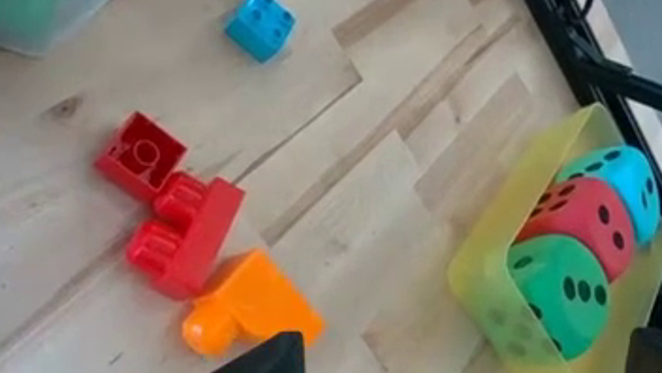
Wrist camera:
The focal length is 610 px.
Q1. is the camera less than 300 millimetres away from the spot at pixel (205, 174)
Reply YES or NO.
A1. NO.

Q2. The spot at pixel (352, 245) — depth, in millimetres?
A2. 428 millimetres.

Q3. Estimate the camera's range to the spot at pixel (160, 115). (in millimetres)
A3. 368 millimetres.

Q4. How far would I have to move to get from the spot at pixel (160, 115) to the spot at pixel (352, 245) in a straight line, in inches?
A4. 5.9 inches.

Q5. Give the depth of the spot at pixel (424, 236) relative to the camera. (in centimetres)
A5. 47.4 centimetres.

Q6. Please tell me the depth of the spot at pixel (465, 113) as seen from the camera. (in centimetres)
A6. 54.5 centimetres.

